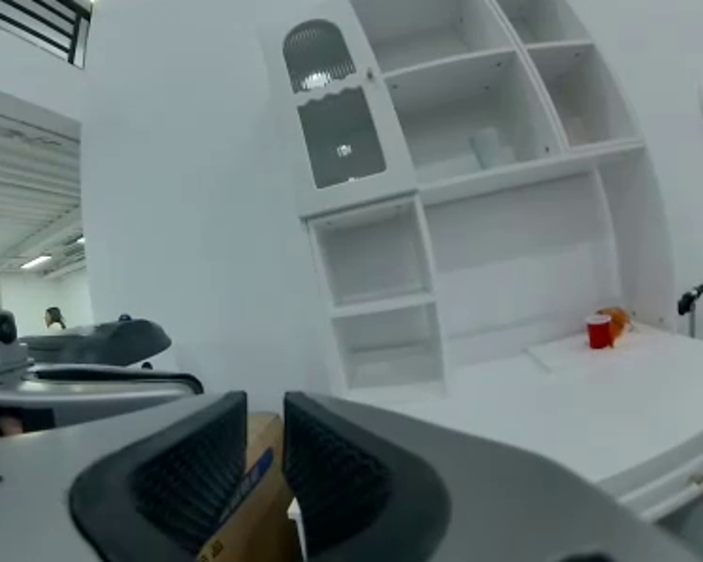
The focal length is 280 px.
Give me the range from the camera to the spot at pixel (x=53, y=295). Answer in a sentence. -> The distance between the camera and the spot at pixel (x=53, y=295) comes out to 362.9 cm.
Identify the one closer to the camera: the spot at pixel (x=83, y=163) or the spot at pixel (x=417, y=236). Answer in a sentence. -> Of the spot at pixel (x=83, y=163) and the spot at pixel (x=417, y=236), the one in front from the camera's view is the spot at pixel (x=417, y=236).
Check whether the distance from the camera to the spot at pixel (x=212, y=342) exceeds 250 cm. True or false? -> false
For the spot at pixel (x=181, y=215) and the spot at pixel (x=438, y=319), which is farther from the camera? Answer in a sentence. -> Between the spot at pixel (x=181, y=215) and the spot at pixel (x=438, y=319), the more distant from the lens is the spot at pixel (x=181, y=215).
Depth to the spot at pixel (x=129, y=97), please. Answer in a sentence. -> Relative to the camera, the spot at pixel (x=129, y=97) sits at a depth of 101.8 cm.
